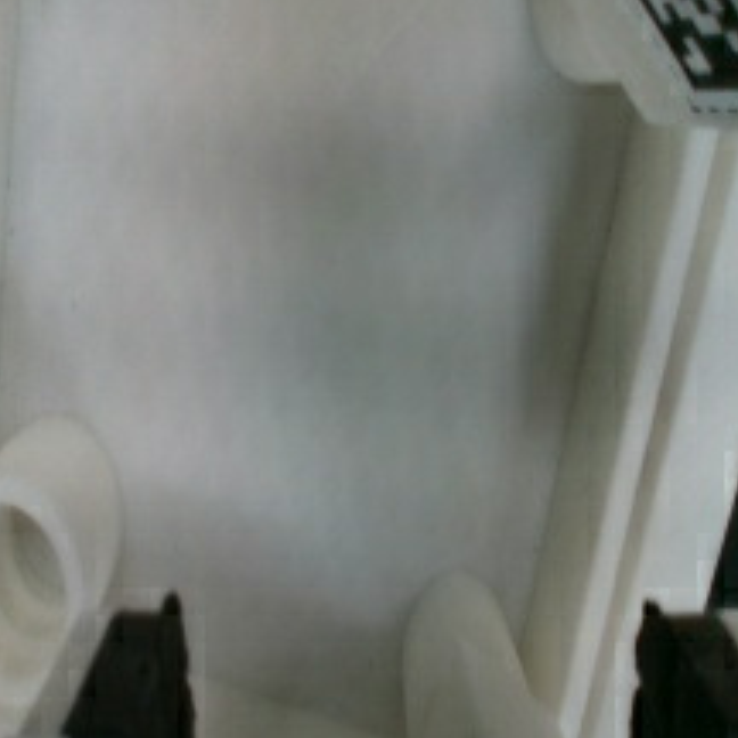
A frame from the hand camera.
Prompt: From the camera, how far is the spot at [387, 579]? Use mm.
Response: 160 mm

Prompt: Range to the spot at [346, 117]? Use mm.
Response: 138 mm

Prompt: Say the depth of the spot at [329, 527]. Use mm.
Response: 156 mm

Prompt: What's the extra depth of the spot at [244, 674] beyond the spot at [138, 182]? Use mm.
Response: 24 mm

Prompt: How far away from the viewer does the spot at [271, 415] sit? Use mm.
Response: 149 mm

